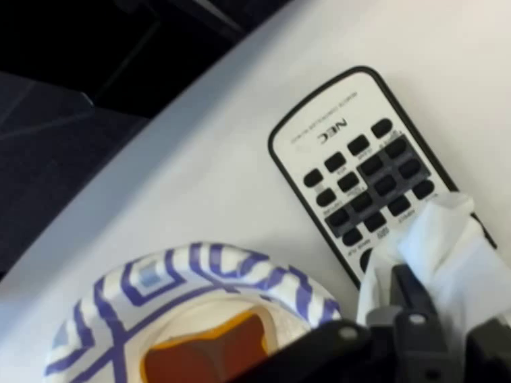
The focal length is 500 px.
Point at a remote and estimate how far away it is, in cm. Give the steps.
Location: (359, 164)
Opposite edges: (305, 210), (419, 132)
Size in pixels = √((419 - 305)² + (210 - 132)²) = 138 px
Physical size ≈ 5.2 cm
Distance from the camera = focal length × physical size / size in pixels = 500 × 5.2 / 138 = 18.8 cm
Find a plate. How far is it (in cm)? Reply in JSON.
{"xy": [86, 377], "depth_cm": 20.5}
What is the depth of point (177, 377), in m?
0.206
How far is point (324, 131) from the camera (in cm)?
19.3
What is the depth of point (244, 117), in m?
0.210
